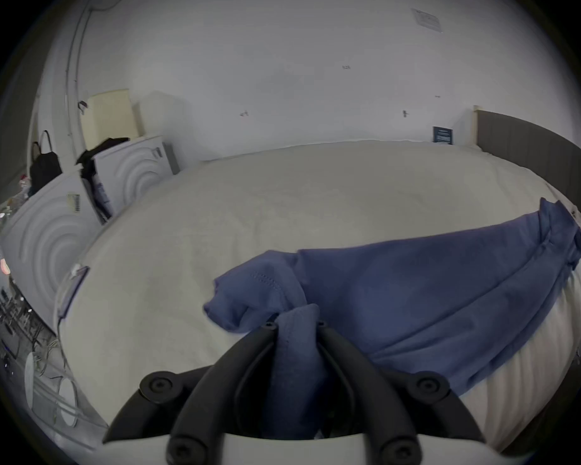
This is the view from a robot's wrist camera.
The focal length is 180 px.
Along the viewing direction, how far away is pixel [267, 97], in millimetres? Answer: 862 mm
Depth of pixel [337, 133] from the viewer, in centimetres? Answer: 94.3 cm
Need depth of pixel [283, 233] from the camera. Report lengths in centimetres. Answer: 24.3 cm
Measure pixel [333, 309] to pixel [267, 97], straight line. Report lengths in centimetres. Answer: 114.6 cm
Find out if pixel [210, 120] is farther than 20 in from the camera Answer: yes
